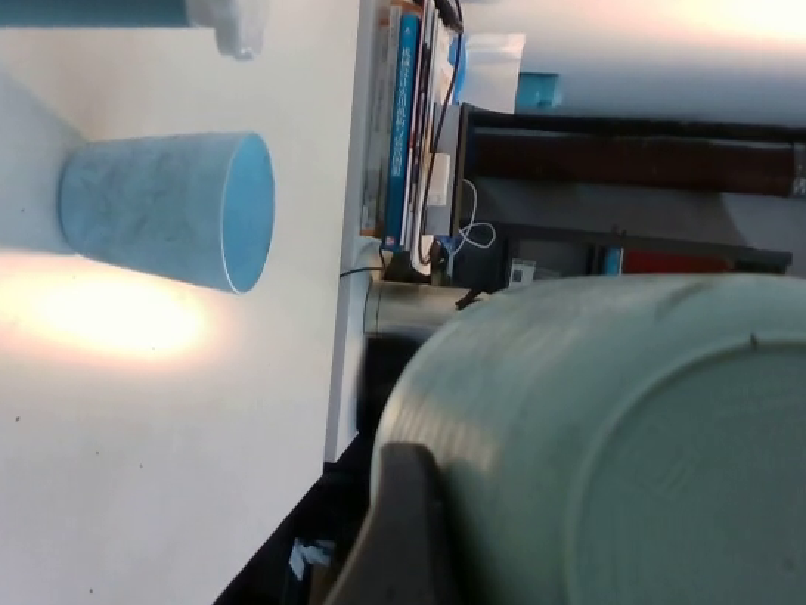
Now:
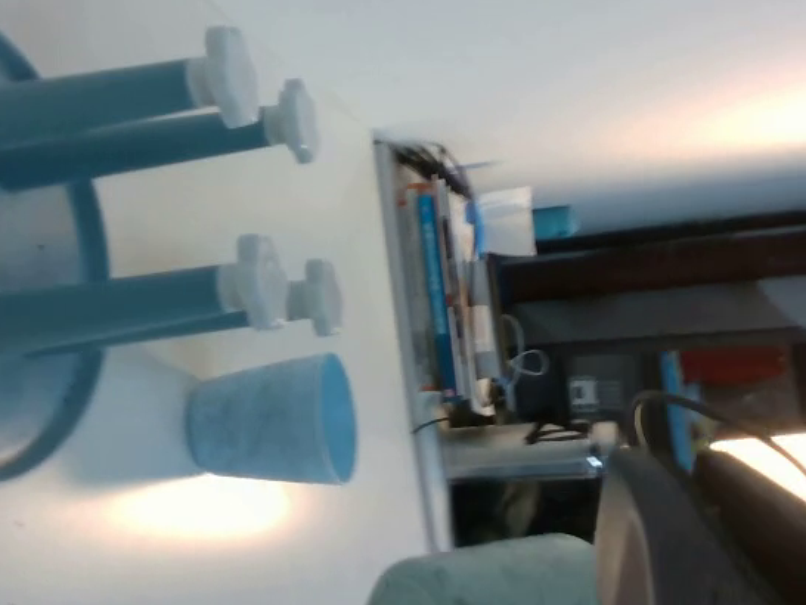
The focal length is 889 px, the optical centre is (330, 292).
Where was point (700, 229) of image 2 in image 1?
[680, 131]
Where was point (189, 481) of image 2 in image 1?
[52, 258]
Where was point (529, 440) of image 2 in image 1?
[459, 305]
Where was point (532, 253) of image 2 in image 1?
[509, 112]
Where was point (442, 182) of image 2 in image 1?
[431, 3]
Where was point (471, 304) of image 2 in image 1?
[434, 151]
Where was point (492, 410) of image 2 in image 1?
[429, 270]
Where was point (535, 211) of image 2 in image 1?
[522, 73]
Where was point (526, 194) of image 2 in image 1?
[518, 42]
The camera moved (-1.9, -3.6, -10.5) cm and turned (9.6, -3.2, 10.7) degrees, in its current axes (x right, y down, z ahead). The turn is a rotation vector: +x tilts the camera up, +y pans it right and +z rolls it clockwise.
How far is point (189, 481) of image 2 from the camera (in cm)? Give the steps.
In image 1: (52, 258)
Lens distortion: small
Corrected for the turn = (52, 258) rotated by (-9.6, 3.2, -10.7) degrees = (115, 454)
Disparity in x = 115 - 189 = -74 px
Pixels from centre = 115 - 330 = -215 px
Depth = (focal length · move right - pixels from centre · move ahead) / disparity = (889 · (-1.9) - (-215) · (-10.5)) / (-74) = (-1689.1 - 2257.5) / (-74) = -3946.6 / (-74) = 53.3 cm
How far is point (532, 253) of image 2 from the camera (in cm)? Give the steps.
In image 1: (509, 112)
Lens distortion: small
Corrected for the turn = (509, 112) rotated by (-9.6, 3.2, -10.7) degrees = (534, 227)
Disparity in y = 227 - 253 = -26 px
Pixels from centre = 227 - 292 = -65 px
Depth = (focal length · move down - pixels from centre · move ahead) / disparity = (889 · (-3.6) - (-65) · (-10.5)) / (-26) = (-3200.4 - 682.5) / (-26) = -3882.9 / (-26) = 149.3 cm
